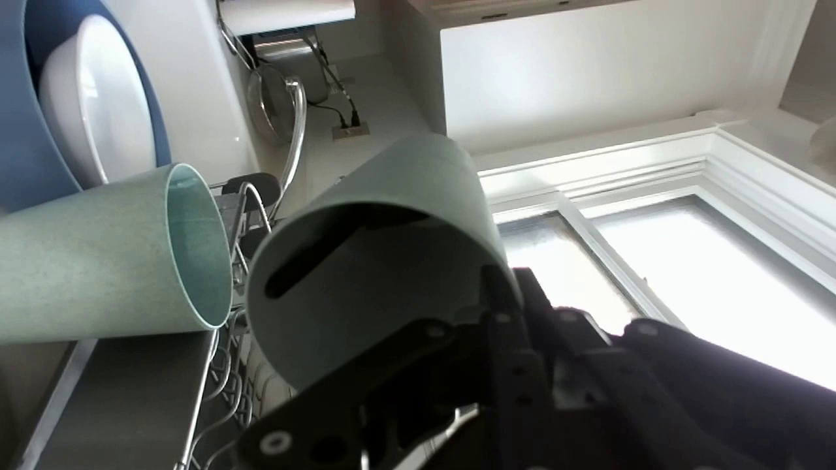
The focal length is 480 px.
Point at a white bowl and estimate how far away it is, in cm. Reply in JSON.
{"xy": [112, 149], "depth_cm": 34.7}
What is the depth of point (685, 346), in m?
0.112
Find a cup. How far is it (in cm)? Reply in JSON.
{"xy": [117, 269], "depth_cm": 21.6}
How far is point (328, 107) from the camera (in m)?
1.595
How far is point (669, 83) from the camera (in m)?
1.317
